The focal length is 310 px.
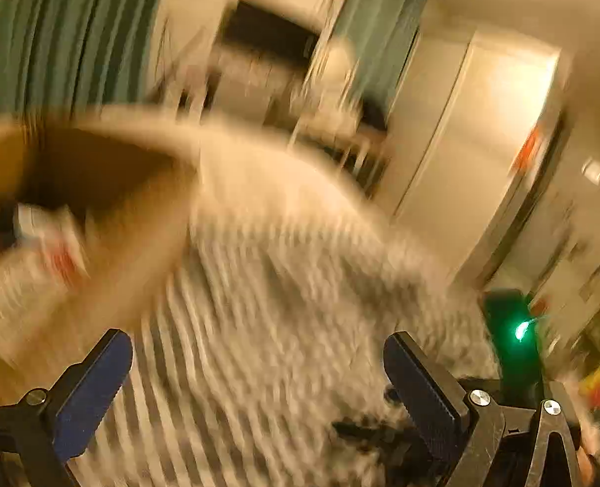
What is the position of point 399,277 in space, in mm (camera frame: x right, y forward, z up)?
(134, 393, -45)

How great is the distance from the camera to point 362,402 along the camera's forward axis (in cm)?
28.2

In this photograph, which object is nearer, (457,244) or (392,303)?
(392,303)

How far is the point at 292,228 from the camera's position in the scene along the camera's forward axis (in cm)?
43.4

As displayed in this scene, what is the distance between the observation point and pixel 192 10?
1572 mm

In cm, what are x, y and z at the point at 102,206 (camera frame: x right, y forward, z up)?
(-20.7, 27.2, 4.0)

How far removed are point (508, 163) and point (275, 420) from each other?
89.51 inches

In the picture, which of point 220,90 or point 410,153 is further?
point 410,153

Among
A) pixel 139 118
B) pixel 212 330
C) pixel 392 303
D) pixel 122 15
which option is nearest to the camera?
pixel 212 330

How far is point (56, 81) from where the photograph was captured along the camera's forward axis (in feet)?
4.562

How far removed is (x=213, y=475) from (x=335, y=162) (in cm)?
244.6

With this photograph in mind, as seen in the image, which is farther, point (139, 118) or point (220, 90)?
point (220, 90)

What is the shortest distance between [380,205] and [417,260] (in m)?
2.494

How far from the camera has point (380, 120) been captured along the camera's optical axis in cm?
254.1

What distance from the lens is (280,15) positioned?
1.818 meters

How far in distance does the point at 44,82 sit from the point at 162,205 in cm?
231.1

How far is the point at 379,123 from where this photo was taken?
2542mm

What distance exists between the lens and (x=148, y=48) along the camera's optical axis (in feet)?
5.172

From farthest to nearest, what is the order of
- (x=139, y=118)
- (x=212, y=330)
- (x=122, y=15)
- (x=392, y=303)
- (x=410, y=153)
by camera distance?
(x=410, y=153) → (x=122, y=15) → (x=139, y=118) → (x=392, y=303) → (x=212, y=330)

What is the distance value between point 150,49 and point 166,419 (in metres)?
2.219

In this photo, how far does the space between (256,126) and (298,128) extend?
294 mm

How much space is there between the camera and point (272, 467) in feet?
0.655

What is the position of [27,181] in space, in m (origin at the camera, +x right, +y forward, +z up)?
(-0.306, 0.237, 0.073)
